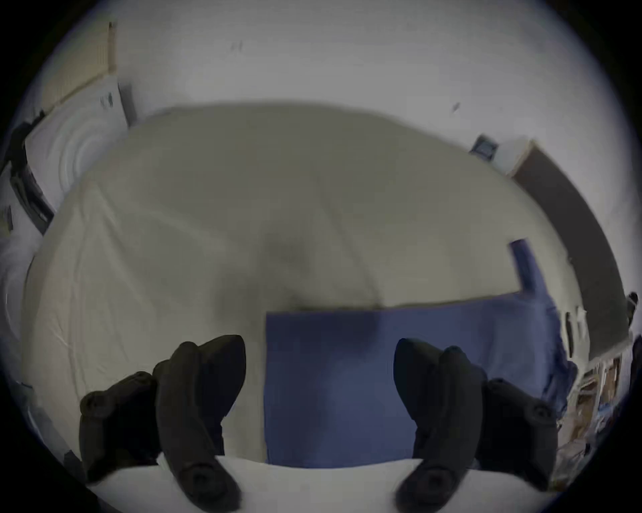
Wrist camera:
Which has the larger depth value, point (356, 112) or point (215, 125)? -> point (356, 112)
Depth-wise, which is further back, point (310, 399) or point (342, 91)? -> point (342, 91)
Order point (159, 308) and point (401, 159) by distance to the camera: which is closest? -> point (159, 308)
Taking 7 centimetres as the threshold, is point (162, 298) beyond it from the camera? -> yes
Distance from point (162, 298) to point (310, 399)? -> 16.2 centimetres
Straight-line distance, point (401, 159) to point (159, 308)? -> 47.4 centimetres
